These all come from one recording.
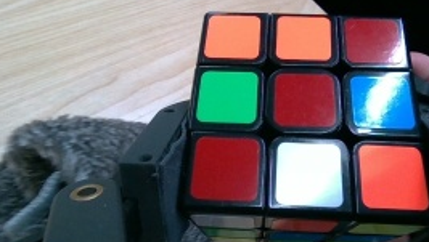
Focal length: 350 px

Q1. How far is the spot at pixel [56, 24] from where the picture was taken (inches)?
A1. 10.4 inches

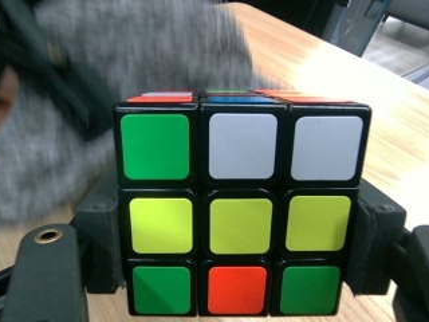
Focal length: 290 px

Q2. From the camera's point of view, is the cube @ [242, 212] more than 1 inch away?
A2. Yes

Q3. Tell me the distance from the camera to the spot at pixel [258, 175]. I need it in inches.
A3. 2.8 inches

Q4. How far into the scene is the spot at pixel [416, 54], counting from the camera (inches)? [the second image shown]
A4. 101.7 inches

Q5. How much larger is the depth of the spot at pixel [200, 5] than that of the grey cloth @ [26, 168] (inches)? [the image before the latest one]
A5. 8.5 inches

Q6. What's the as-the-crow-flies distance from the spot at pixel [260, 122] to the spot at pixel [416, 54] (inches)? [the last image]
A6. 125.5 inches

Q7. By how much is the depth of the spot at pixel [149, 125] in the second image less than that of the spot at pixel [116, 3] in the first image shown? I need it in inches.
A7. 9.3 inches

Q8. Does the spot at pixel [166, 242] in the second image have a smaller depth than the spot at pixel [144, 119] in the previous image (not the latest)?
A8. Yes

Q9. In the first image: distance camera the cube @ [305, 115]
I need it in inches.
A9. 3.5 inches

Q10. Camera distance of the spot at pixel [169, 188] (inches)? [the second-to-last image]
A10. 3.2 inches

